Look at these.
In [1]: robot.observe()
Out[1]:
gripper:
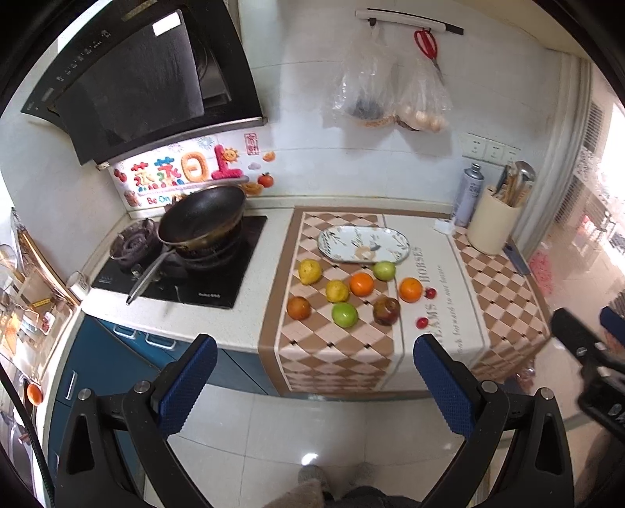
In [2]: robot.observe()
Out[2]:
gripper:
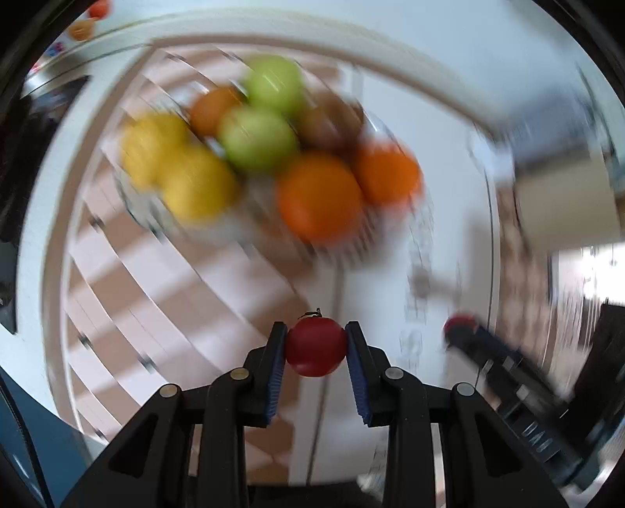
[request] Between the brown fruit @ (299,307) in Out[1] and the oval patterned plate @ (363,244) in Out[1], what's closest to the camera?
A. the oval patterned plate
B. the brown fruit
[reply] B
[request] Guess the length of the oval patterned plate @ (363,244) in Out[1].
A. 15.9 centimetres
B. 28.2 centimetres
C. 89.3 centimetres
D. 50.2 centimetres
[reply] B
